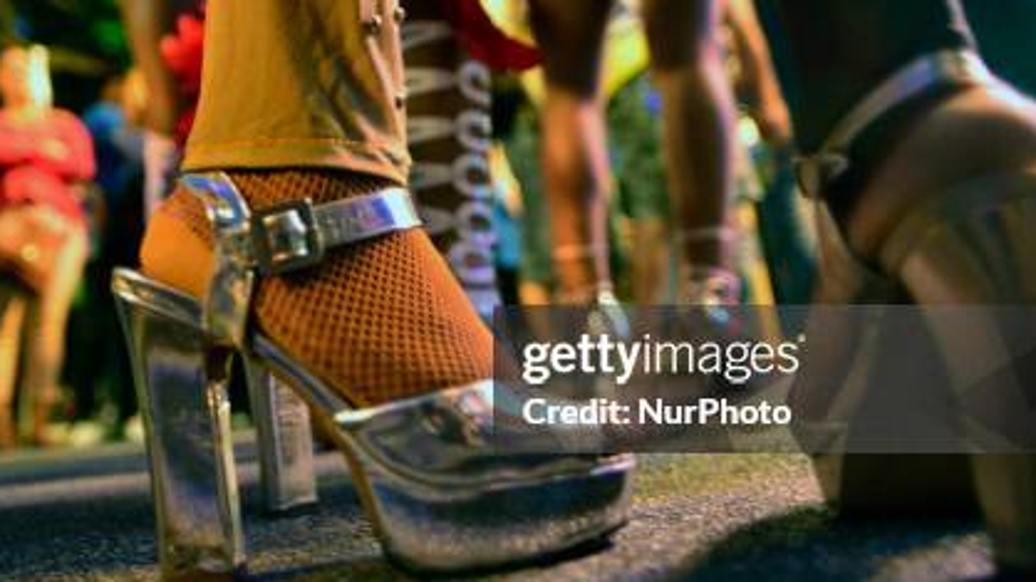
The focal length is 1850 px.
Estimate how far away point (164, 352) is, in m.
0.86
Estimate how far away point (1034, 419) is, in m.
0.73
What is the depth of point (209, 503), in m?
0.84
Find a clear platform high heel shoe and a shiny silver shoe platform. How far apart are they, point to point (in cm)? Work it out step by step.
Clear platform high heel shoe: pixel (955, 271), depth: about 74.8 cm
Shiny silver shoe platform: pixel (377, 444), depth: about 79.3 cm
Offset across the image: about 24.6 cm
Depth offset = 79.3 - 74.8 = 4.5 cm
Distance = sqrt(offset across the image^2 + depth offset^2) = sqrt(24.6^2 + 4.5^2) = 25.0 cm
